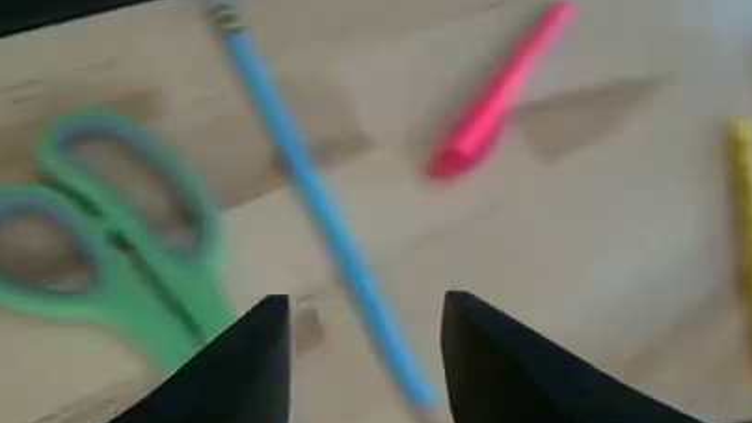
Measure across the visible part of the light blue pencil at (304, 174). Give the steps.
True size: about 17.9 cm
Edges: (217, 7), (429, 415)
Apparent size = sqrt((429 - 217)^2 + (415 - 7)^2) = 460 px
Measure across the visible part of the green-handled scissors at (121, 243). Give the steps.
True size: about 6.8 cm
Edges: (49, 318), (192, 172)
Apparent size = sqrt((192 - 49)^2 + (318 - 172)^2) = 204 px
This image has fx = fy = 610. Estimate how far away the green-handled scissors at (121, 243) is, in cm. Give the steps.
Distance = focal length * true size / apparent size = 610 * 6.8 / 204 = 20.3 cm
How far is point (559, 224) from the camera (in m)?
0.256
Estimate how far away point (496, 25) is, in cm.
29.3
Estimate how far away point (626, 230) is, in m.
0.266
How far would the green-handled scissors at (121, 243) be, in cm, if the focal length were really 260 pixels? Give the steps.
Distance = focal length * true size / apparent size = 260 * 6.8 / 204 = 8.7 cm
